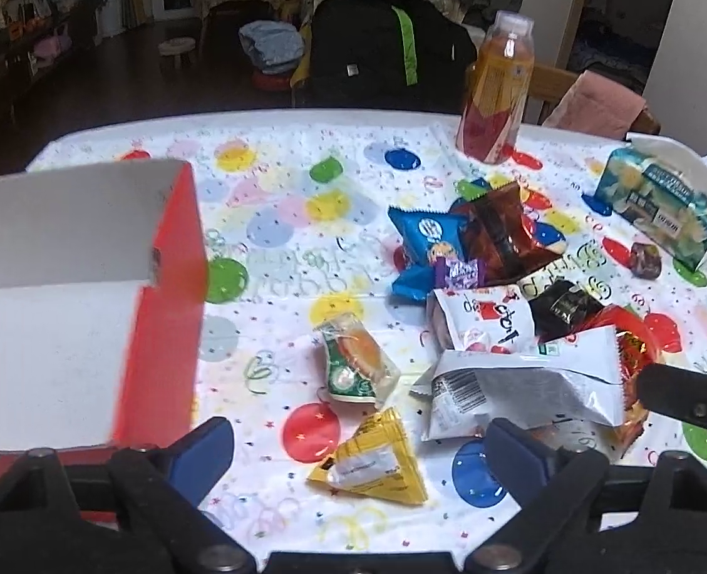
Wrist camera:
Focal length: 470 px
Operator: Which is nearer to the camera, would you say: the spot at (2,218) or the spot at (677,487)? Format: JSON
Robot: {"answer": "spot at (677,487)"}
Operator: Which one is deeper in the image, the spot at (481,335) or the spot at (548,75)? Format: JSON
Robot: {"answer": "spot at (548,75)"}
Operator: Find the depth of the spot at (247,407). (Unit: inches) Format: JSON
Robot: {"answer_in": 11}
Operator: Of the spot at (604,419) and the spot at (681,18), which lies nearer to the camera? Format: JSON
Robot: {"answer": "spot at (604,419)"}
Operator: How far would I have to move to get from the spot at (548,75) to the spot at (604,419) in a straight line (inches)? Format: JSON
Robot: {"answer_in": 33}
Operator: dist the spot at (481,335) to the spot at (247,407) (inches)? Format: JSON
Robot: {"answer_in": 6}
